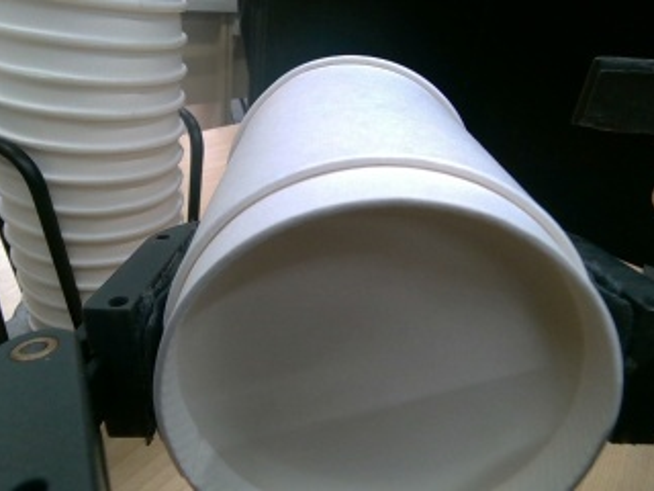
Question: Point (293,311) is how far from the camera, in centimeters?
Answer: Approximately 6.6 cm.

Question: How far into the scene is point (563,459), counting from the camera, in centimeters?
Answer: 7.2 cm from the camera.

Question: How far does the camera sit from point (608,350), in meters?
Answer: Somewhere near 0.065 m.

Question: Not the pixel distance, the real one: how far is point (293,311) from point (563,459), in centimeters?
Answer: Best guess: 5.0 cm.

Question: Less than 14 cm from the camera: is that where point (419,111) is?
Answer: yes

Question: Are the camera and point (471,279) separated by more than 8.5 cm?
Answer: no

